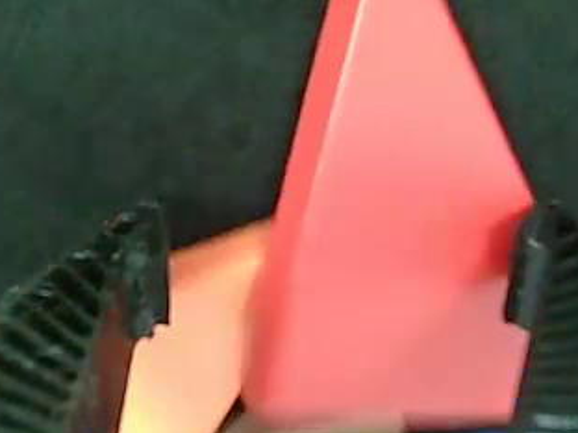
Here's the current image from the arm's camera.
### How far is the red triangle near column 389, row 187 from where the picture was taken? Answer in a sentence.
It's 11.6 cm away.

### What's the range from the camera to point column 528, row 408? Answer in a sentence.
Its depth is about 9.3 cm.

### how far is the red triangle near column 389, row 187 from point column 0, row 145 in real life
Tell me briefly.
Estimated: 5.5 cm.

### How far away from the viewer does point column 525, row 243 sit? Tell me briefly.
Estimated at 11.6 cm.

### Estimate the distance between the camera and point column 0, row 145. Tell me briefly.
Roughly 11.8 cm from the viewpoint.

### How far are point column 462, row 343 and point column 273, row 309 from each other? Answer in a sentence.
They're about 3.0 cm apart.

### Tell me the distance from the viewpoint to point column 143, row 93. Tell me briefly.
Roughly 11.5 cm.

